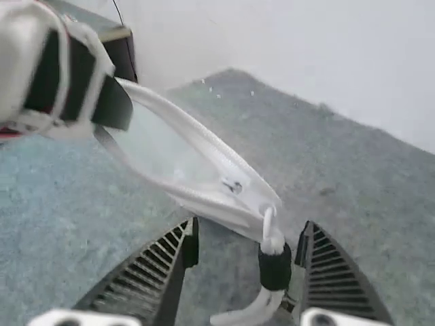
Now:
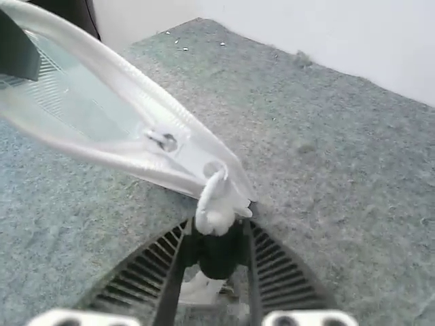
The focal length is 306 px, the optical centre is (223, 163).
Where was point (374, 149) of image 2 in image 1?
[389, 194]
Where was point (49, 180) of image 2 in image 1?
[101, 206]
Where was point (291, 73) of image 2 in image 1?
[314, 121]
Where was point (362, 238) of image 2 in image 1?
[377, 274]
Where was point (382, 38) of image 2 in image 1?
[396, 95]
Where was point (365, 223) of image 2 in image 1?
[379, 261]
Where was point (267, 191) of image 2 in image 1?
[291, 227]
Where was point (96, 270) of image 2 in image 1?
hidden
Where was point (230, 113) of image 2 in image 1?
[258, 155]
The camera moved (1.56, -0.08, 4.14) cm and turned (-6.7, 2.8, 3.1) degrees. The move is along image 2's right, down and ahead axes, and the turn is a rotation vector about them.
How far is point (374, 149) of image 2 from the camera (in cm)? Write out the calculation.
In image 1: (389, 194)
Lens distortion: small
With the camera's turn undone = (389, 194) rotated by (6.7, -2.8, -3.1) degrees = (370, 149)
Parallax in x = 370 - 374 = -4 px, too small to triangulate
Depth by eye: about 29.3 cm
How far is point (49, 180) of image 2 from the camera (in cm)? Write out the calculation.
In image 1: (101, 206)
Lens distortion: small
With the camera's turn undone = (101, 206) rotated by (6.7, -2.8, -3.1) degrees = (86, 177)
Parallax in x = 86 - 49 = 37 px
Pixels from centre = 86 - 223 = -137 px
Depth = (focal length * move right - pixels from centre * move ahead) / parallax = (306 * 1.56 - (-137) * 4.14) / 37 = (477.36 - (-567.18)) / 37 = 1044.54 / 37 = 28.2 cm
